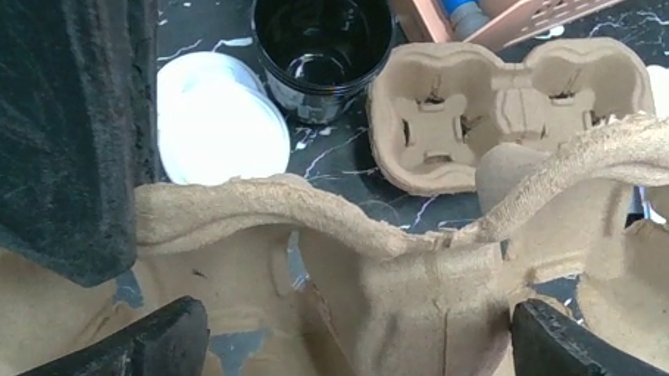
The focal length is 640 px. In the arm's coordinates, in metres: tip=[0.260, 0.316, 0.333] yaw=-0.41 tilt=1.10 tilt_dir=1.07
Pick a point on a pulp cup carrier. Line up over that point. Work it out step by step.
Pulp cup carrier: at (427, 316)
Where the gripper would land: (354, 309)
Error right in the picture ≈ 0.013 m
Error up in the picture ≈ -0.003 m
Picture right, in the arm's axes = (cos(yaw), sin(yaw)) = (cos(-0.41), sin(-0.41)) = (0.917, -0.399)
Picture up, in the arm's axes = (-sin(yaw), cos(yaw)) = (0.399, 0.917)
Move = error right · picture right + error up · picture up = 0.013 · (0.917, -0.399) + (-0.003) · (0.399, 0.917) = (0.011, -0.008) m
New position = tip + move = (0.260, 0.316) + (0.011, -0.008) = (0.271, 0.308) m
Length of the move = √(0.011² + (-0.008)²) = 0.014 m
Already lined up (within 0.02 m)? 0.014 < 0.02, so yes
